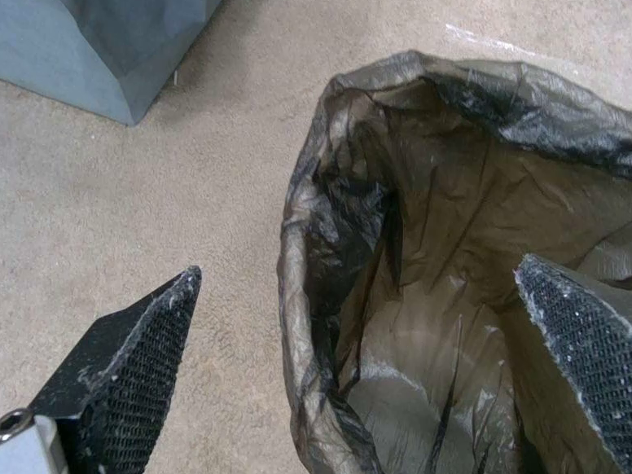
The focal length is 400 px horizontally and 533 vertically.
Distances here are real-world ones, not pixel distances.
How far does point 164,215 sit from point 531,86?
43.9 cm

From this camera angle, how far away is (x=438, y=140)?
0.931 ft

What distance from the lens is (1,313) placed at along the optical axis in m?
0.463

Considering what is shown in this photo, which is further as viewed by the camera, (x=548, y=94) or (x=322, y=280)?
(x=548, y=94)

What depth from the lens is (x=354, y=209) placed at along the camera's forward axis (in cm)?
23.7

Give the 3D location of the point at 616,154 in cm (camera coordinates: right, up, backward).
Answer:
(18.8, 3.9, -24.1)

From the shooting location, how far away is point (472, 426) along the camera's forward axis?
0.394m

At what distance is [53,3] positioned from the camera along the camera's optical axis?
0.461 meters

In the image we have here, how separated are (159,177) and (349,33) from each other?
0.370m

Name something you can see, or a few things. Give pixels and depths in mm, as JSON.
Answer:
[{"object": "bag", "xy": [427, 334], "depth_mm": 407}]

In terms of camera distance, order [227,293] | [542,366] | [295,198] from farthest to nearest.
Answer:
[227,293] → [542,366] → [295,198]

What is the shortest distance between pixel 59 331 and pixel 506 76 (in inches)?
19.20

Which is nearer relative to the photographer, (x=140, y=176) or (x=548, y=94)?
(x=548, y=94)

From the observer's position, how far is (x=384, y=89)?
9.61 inches

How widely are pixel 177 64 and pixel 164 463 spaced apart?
45.9cm

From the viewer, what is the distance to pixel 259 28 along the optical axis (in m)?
0.700

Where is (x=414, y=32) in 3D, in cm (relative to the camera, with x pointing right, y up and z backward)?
(17.4, 27.1, -70.0)

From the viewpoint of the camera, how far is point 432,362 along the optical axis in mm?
406
